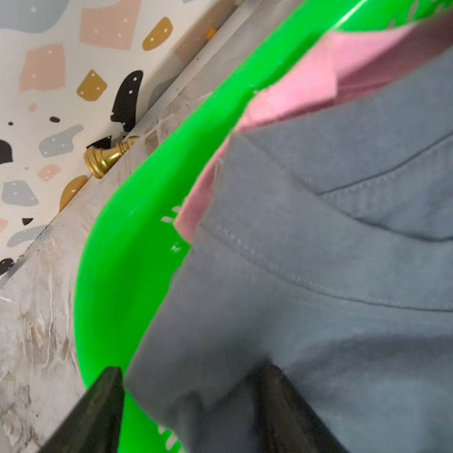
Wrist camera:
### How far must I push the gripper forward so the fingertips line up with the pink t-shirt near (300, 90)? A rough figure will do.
31 millimeters more.

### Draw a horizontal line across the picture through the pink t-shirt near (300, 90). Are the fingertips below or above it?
The fingertips appear below the pink t-shirt near (300, 90) in the picture.

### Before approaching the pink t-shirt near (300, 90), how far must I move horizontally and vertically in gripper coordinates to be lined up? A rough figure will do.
The in-plane displacement from the gripper axis to the pink t-shirt near (300, 90) amounts to 34 millimeters to the right and 90 millimeters up.

